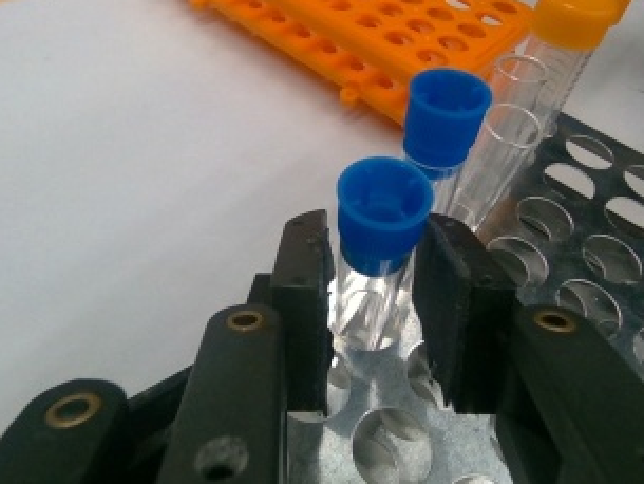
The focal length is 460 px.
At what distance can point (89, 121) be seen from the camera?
10.11 inches

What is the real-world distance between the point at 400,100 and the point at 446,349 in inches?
8.21

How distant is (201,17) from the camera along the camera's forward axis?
0.329m

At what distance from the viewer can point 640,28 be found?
1.297ft

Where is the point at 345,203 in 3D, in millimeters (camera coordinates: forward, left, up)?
(70, -4, 6)

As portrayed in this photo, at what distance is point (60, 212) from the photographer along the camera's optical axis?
8.62 inches

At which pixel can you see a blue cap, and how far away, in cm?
[385,206], 7.6 cm

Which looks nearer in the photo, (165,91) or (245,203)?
(245,203)

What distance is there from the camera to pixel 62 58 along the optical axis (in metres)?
0.286

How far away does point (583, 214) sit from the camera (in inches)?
6.11

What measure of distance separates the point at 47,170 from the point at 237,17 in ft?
0.513

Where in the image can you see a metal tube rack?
(617,252)

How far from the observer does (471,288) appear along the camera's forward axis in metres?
0.075

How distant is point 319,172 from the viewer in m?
0.255

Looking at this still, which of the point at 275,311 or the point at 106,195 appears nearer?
the point at 275,311

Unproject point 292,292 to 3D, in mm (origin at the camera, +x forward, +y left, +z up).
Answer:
(77, 5, -8)

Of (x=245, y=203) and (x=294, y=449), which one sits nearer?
(x=294, y=449)

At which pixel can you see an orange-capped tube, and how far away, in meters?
(571, 15), 0.125 meters

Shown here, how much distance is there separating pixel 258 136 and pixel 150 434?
21.9 cm

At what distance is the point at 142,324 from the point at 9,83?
18.3 centimetres
